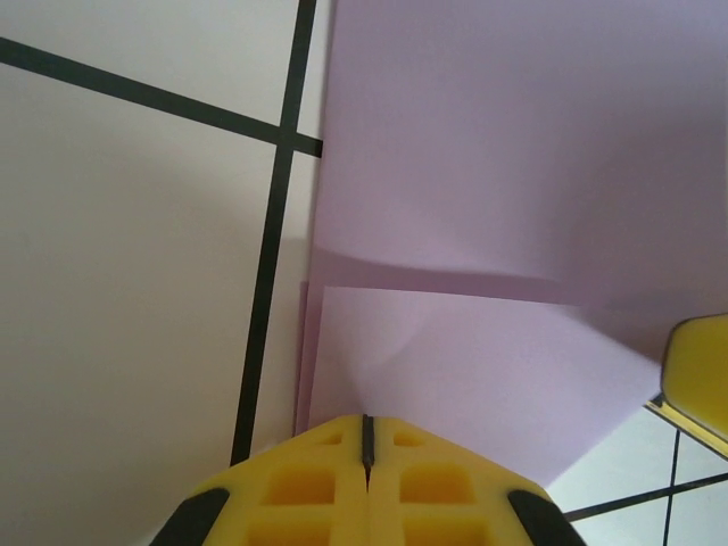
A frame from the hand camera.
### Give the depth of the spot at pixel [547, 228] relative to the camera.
0.140m, roughly.

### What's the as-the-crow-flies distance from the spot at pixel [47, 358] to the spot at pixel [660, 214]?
I get 0.186m.

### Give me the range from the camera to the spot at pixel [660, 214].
Somewhere near 0.161m.

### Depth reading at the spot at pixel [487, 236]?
0.128m.

